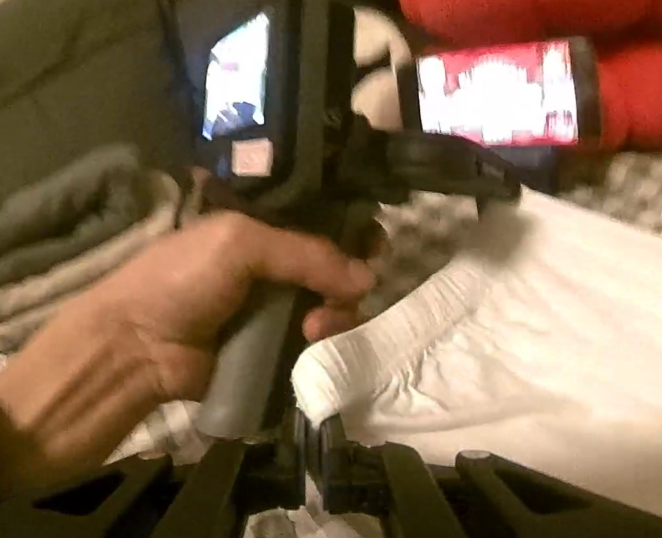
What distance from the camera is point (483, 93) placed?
33.7 cm

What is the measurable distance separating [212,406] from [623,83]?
16.34 inches

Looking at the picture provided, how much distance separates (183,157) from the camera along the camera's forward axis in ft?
1.828

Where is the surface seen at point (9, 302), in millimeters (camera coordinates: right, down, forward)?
(-237, 21, 296)

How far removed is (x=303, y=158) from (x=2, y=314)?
268 millimetres

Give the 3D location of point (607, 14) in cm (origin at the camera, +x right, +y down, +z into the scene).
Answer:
(24.1, -22.6, 32.1)

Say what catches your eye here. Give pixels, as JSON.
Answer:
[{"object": "white garment", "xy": [594, 328]}]

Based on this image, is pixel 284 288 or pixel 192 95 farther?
pixel 192 95

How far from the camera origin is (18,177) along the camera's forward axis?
1.586 feet

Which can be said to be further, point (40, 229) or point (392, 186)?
point (40, 229)

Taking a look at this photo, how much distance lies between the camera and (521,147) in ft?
1.054

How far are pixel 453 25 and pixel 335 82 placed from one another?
302 mm

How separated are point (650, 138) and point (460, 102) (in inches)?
7.30

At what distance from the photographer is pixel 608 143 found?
0.348 m

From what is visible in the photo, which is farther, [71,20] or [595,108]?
[71,20]

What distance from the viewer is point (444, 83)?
13.91 inches

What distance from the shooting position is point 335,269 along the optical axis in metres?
0.203

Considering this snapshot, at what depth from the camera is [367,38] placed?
0.497 metres
